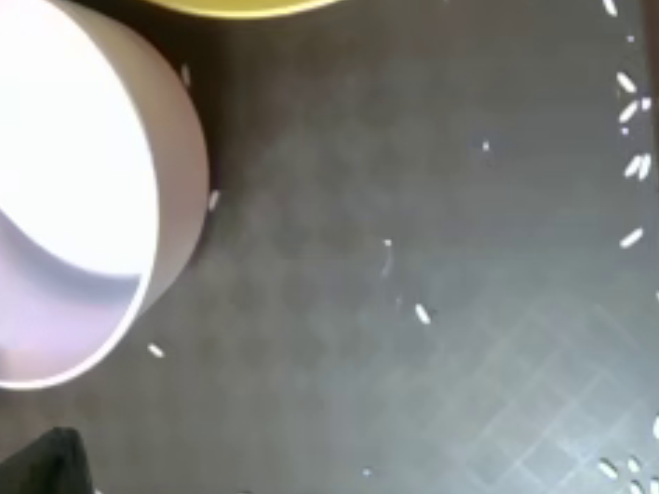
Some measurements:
Compute the norm of the vector from pixel column 9, row 445 to pixel column 587, row 26. [meters] Return JSON. Answer: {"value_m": 0.254}
What's the depth to pixel column 498, row 149? [meters] Return JSON. Answer: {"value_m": 0.241}
does pixel column 241, row 339 sit closer to the lens than pixel column 587, row 26 does
Return JSON. Answer: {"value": false}
farther from camera: pixel column 219, row 327 or pixel column 615, row 182? Return JSON. Answer: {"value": "pixel column 219, row 327"}
